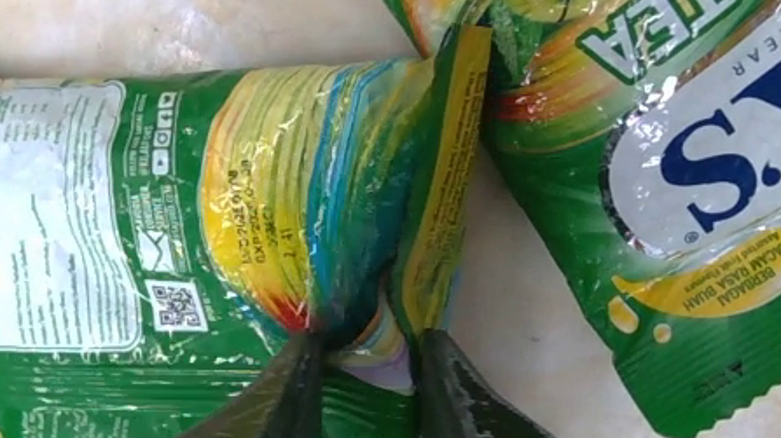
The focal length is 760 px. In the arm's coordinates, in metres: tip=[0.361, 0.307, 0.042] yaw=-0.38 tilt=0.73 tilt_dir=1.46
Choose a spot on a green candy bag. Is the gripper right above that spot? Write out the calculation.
Green candy bag: at (154, 220)
Going straight down, the gripper lands at: (373, 346)
Gap right in the image ≈ -0.041 m
Gap up in the image ≈ 0.025 m
Image right, in the arm's axes = (cos(yaw), sin(yaw)) = (cos(-0.38), sin(-0.38)) = (0.929, -0.371)
Image up, in the arm's axes = (-sin(yaw), cos(yaw)) = (0.371, 0.929)
Move = gap right × image right + gap up × image up = -0.041 × (0.929, -0.371) + 0.025 × (0.371, 0.929) = (-0.029, 0.038) m
Target = tip + move = (0.361, 0.307) + (-0.029, 0.038) = (0.332, 0.345) m
Distance to move = √((-0.029)² + 0.038²) = 0.048 m
Lined up (within 0.02 m)? 0.048 ≥ 0.02, so no
